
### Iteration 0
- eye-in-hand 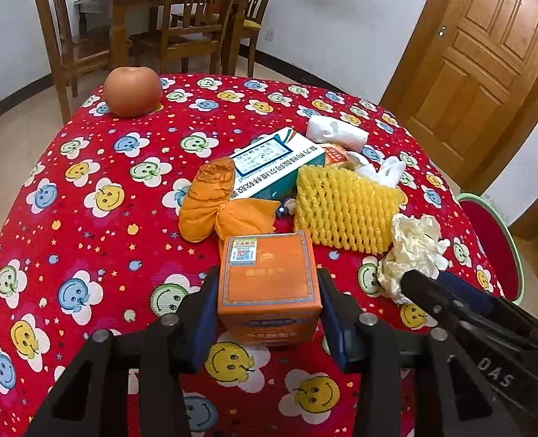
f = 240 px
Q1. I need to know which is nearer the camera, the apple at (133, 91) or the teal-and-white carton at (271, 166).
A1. the teal-and-white carton

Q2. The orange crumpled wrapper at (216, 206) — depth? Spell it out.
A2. one hundred fifty-one millimetres

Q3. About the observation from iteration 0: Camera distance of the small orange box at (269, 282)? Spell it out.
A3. one hundred two millimetres


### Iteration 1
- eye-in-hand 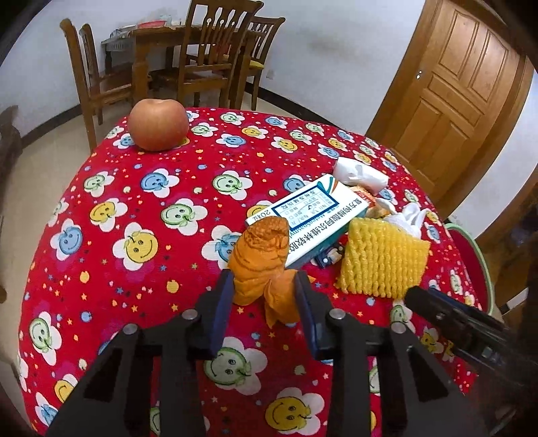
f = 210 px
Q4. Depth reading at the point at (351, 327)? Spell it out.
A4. sixty-seven millimetres

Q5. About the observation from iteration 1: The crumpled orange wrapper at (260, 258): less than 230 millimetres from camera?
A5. yes

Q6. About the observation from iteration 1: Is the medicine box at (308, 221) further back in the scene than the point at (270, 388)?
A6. yes


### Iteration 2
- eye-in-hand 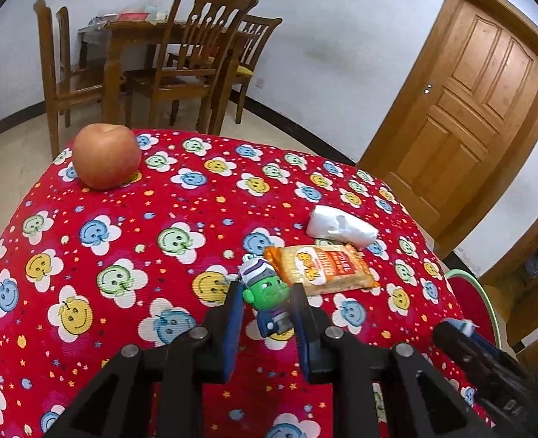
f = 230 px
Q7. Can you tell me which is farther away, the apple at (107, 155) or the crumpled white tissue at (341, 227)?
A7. the crumpled white tissue

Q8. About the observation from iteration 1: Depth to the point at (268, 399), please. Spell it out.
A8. ninety-two millimetres

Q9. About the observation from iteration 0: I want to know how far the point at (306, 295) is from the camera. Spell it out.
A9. ninety-seven millimetres

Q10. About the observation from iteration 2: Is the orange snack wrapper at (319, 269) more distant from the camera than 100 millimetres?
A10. yes

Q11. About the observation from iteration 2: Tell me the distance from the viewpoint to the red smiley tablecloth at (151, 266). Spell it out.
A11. one hundred fifty-four millimetres

